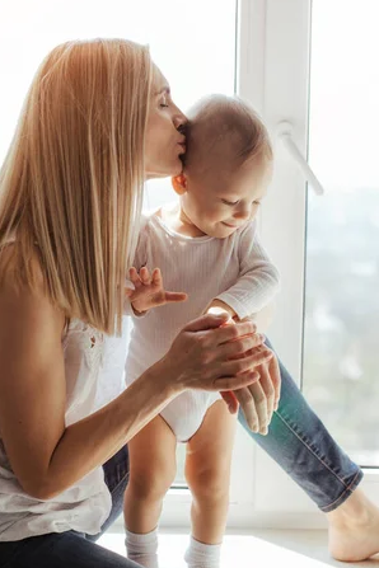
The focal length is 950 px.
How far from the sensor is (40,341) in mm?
1253

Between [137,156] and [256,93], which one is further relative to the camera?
[256,93]

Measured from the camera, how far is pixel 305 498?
1.92 metres

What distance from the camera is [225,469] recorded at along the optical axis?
1.63 m

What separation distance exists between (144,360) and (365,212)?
1.78ft

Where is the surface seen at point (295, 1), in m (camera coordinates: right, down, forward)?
(0.20, -0.52, 1.76)

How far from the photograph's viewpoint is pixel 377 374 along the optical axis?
6.21 ft

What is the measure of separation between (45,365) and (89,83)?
0.40m

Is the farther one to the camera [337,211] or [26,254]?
[337,211]

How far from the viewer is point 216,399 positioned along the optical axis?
1.62m

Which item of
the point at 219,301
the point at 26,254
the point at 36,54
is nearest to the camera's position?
the point at 26,254

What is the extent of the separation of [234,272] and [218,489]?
1.22 feet

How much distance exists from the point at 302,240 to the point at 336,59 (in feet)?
1.15

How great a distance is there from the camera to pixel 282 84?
1789mm

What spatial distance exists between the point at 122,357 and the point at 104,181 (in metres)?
0.37

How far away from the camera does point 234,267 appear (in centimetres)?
161

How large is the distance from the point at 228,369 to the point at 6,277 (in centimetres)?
32

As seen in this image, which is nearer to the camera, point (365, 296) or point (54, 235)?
point (54, 235)

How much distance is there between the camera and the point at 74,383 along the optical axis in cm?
139

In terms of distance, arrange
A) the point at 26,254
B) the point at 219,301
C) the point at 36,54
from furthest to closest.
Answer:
the point at 36,54, the point at 219,301, the point at 26,254

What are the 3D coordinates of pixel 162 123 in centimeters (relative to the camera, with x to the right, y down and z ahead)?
(-4, -24, 145)

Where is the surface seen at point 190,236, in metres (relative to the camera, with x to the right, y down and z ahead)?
(0.00, -0.08, 1.61)

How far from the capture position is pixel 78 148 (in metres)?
1.31
